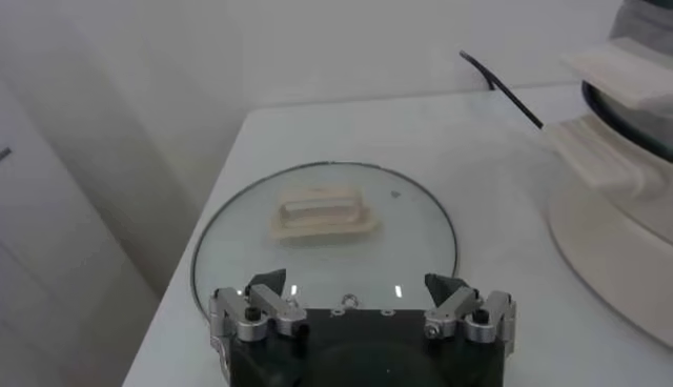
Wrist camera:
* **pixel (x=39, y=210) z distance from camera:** 49.1cm.
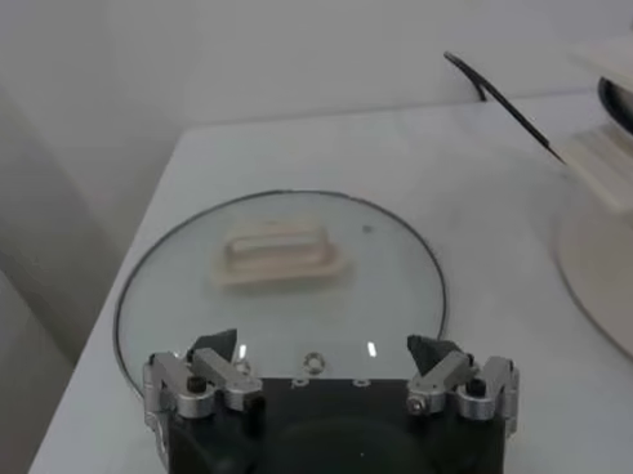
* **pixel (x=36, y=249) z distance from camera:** 72.9cm.
